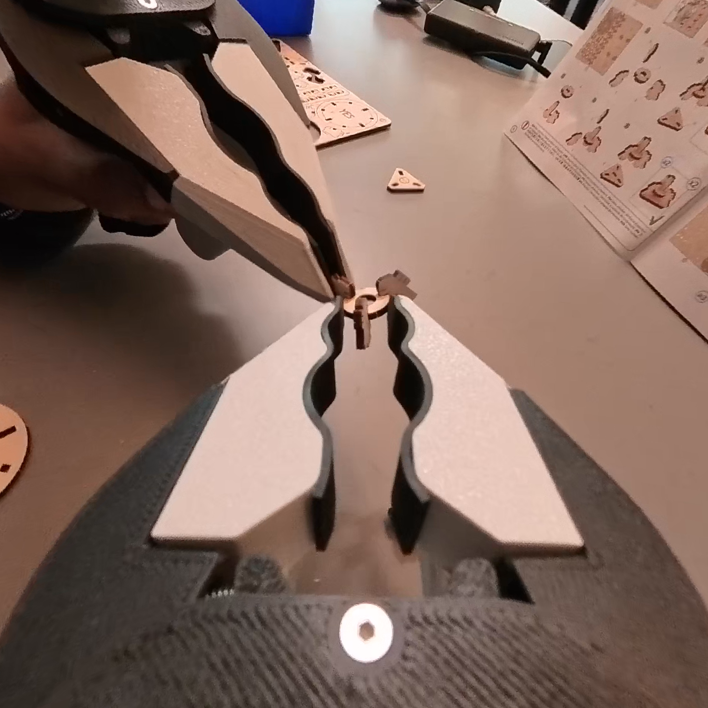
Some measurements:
Work out which of the surface at <602, 403> and the surface at <312, 391> is closer to the camera. Answer: The surface at <312, 391>
What is the true 3D distance from the surface at <699, 400> to the surface at <429, 587>? Answer in cm. No need to be exact. Answer: Roughly 19 cm
How far away from the viewer does the surface at <699, 400> sit? Answer in cm. No need to be exact. Answer: Roughly 24 cm
Quick one: depth of the surface at <202, 645>? Answer in cm. No need to be exact. Answer: Roughly 5 cm
In terms of distance to the camera, which is greater: the surface at <429, 587> or the surface at <45, 205>? Answer: The surface at <45, 205>
Find the real distance, not the image one, between the surface at <602, 403> and the surface at <202, 645>. Answer in cm. No need to be exact. Answer: Roughly 23 cm
